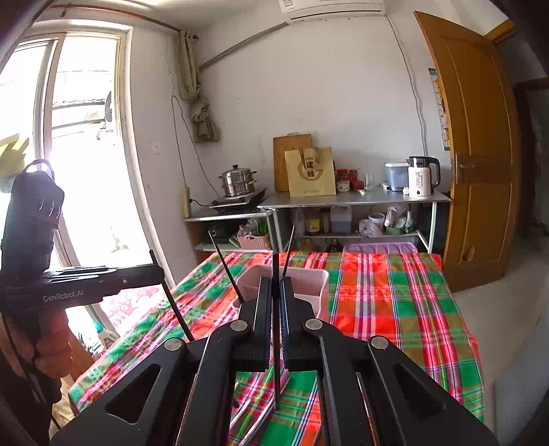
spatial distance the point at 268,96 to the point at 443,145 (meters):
1.5
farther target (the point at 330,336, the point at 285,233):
point at 285,233
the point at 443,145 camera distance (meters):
1.1
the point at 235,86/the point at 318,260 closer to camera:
point at 318,260
